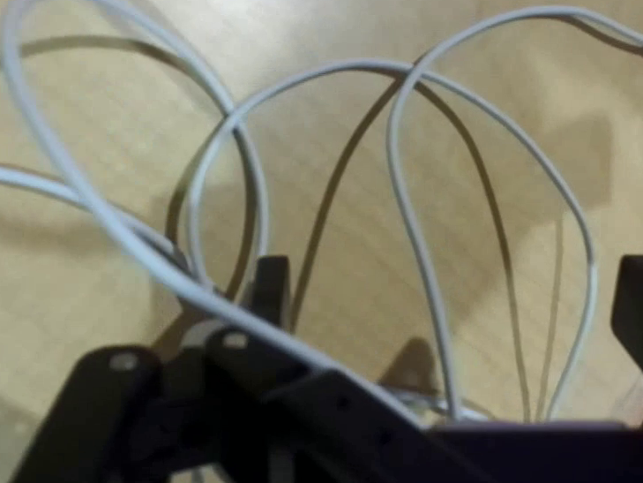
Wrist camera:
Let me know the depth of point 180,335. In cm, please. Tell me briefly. From the viewpoint of this photo, point 180,335 is 17.0 cm away.
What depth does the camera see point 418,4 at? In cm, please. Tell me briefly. The camera sees point 418,4 at a depth of 19.8 cm.
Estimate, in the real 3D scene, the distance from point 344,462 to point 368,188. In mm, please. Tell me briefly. As the crow flies, point 344,462 to point 368,188 is 119 mm.
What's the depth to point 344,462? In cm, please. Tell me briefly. Point 344,462 appears at a camera distance of 8.2 cm.
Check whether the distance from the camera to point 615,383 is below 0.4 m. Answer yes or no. yes
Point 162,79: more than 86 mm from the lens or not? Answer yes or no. yes
